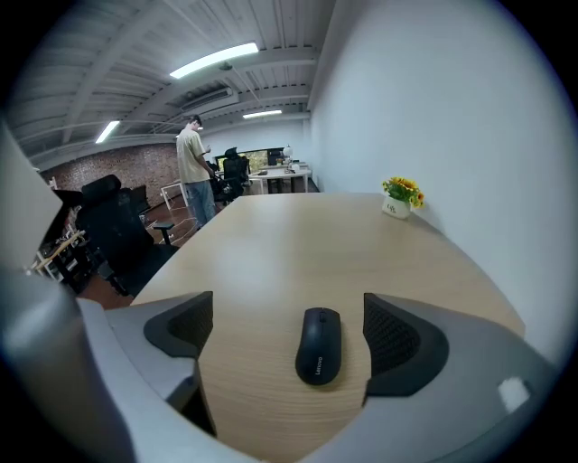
Can you tell how far the spot at x=296, y=124 is from the camera (centimetres)? A rough figure will do. -> The spot at x=296, y=124 sits about 433 cm away.
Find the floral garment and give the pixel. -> I can't find the floral garment in this picture.
